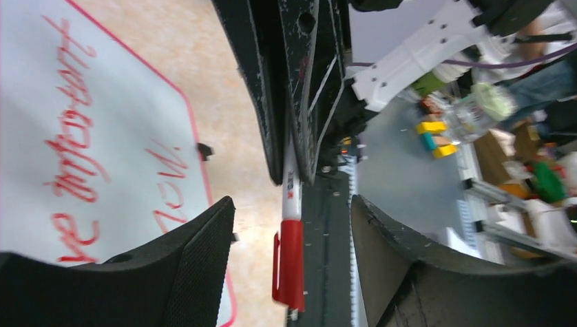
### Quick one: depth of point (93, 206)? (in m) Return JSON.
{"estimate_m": 0.237}

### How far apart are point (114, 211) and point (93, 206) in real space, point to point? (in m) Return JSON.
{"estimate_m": 0.021}

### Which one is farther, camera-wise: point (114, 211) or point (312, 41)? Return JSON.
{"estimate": "point (114, 211)"}

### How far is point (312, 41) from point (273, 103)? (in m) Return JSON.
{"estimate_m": 0.036}

